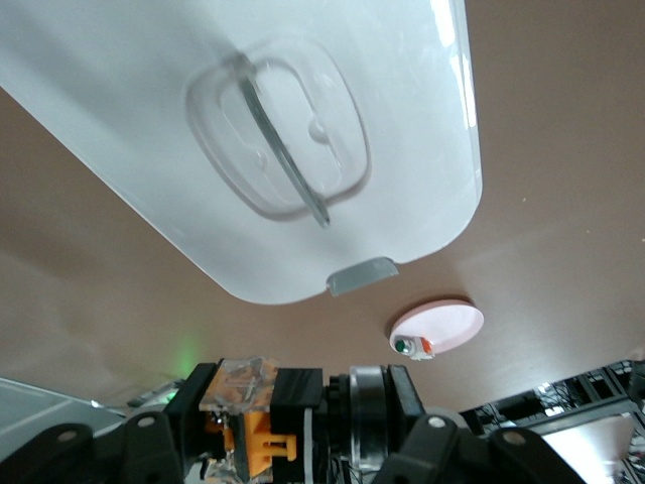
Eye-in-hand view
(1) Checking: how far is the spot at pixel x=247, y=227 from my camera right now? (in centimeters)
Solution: Somewhere near 29.2cm.
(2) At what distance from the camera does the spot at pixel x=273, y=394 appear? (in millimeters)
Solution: It's 128mm away.
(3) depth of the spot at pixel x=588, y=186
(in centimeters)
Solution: It's about 53.5cm away.
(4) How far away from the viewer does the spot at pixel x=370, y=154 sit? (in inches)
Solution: Maybe 10.3in.
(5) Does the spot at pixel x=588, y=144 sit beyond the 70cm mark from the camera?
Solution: no
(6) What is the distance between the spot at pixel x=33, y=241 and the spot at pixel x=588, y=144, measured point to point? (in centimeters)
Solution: 68.7cm or so.
